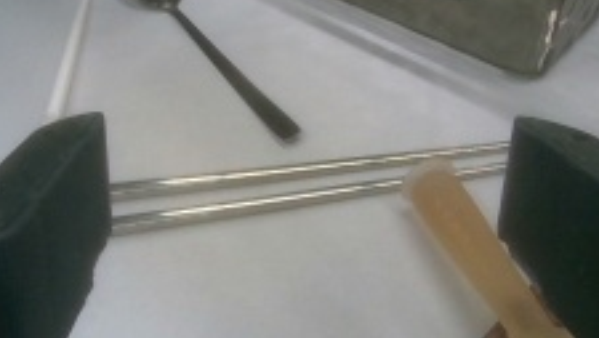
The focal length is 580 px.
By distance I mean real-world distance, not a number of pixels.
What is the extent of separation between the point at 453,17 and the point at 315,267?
134 millimetres

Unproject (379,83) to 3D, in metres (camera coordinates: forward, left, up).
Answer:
(0.269, -0.036, 0.040)

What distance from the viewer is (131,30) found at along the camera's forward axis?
31.5 cm

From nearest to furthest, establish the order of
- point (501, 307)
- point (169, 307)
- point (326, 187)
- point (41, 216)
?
point (41, 216), point (501, 307), point (169, 307), point (326, 187)

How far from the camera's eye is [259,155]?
0.25 m

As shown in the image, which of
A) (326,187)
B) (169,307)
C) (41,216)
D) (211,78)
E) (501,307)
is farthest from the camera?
(211,78)

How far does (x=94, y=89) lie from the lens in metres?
0.28

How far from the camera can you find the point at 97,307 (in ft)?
0.67

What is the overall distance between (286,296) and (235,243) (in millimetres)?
29

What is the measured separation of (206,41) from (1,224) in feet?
0.81

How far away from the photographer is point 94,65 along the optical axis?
29.7 cm

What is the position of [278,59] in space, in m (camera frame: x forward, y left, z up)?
(0.287, 0.011, 0.055)

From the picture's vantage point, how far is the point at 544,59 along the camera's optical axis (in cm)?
25.3

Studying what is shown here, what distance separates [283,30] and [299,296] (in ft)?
0.50

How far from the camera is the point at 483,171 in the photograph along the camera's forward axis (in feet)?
0.76

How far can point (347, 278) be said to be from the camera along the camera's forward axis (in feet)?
0.68

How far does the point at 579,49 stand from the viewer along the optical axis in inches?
10.73

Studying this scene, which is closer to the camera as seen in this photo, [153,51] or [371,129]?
[371,129]

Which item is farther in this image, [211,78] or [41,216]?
[211,78]

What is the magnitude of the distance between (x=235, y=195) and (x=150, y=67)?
0.10 m

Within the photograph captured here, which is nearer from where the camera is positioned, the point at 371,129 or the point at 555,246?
the point at 555,246

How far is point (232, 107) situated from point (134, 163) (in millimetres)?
52

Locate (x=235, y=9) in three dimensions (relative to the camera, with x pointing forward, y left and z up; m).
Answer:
(0.320, 0.036, 0.091)
